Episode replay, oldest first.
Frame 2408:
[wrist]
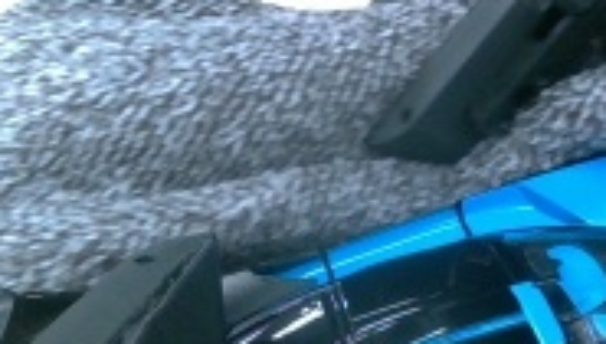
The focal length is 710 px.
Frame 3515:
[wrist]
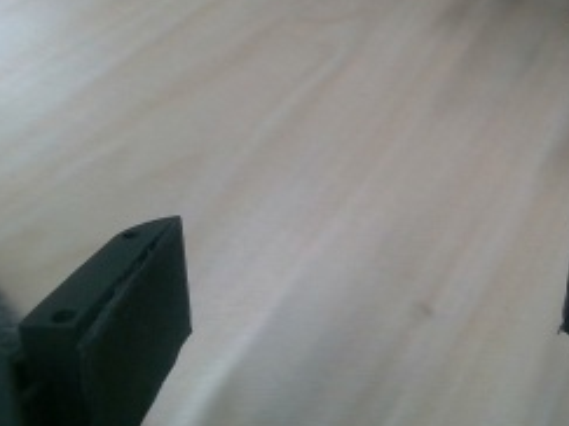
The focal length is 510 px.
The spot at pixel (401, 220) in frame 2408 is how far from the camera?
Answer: ~5.0 inches
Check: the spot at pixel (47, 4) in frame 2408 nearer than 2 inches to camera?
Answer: No
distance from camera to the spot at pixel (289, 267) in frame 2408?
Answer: ~4.8 inches
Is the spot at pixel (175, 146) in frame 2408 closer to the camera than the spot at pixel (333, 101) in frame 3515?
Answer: Yes
